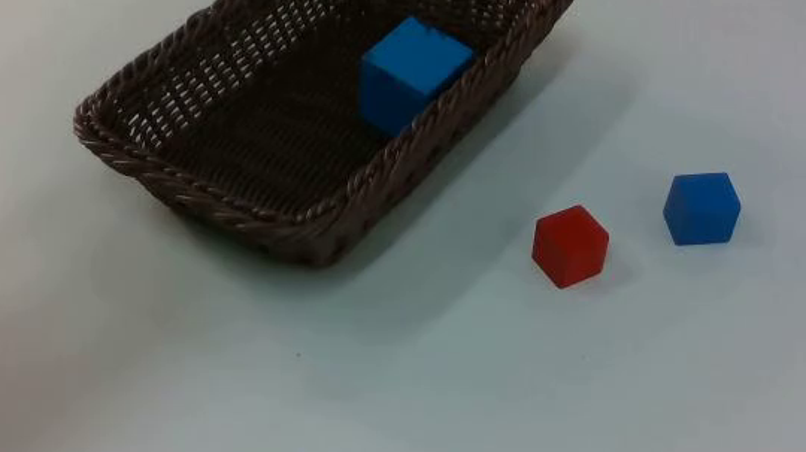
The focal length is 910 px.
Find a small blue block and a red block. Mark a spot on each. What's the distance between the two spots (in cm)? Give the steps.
Small blue block: pixel (702, 208), depth ≈ 49.8 cm
Red block: pixel (570, 243), depth ≈ 48.6 cm
Offset across the image ≈ 7.6 cm
Depth offset = 49.8 − 48.6 = 1.2 cm
Straight-line distance = √(offset across the image² + depth offset²) = √(7.6² + 1.2²) = 7.7 cm
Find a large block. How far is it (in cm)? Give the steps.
Position in the image: (415, 73)
Edges: (361, 114), (444, 34)
Size in pixels = √((444 − 361)² + (114 − 34)²) = 115 px
Physical size ≈ 6.9 cm
Distance from the camera = focal length × physical size / size in pixels = 910 × 6.9 / 115 = 54.6 cm
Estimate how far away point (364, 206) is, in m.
0.475
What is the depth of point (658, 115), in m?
0.593
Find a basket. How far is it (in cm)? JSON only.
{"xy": [223, 123], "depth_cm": 59.8}
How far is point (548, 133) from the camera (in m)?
0.588
